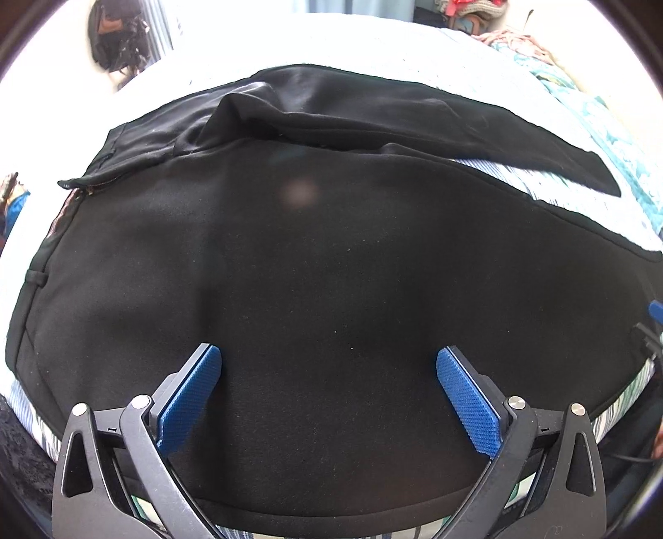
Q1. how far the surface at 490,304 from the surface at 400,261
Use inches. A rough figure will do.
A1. 2 inches

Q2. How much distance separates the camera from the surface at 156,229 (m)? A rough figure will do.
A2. 0.13 metres

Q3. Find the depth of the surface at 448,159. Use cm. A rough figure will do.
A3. 18 centimetres

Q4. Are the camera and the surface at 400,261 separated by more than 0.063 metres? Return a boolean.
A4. true

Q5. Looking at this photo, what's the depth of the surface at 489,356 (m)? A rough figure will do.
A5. 0.10 metres

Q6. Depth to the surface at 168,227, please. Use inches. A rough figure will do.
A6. 5 inches

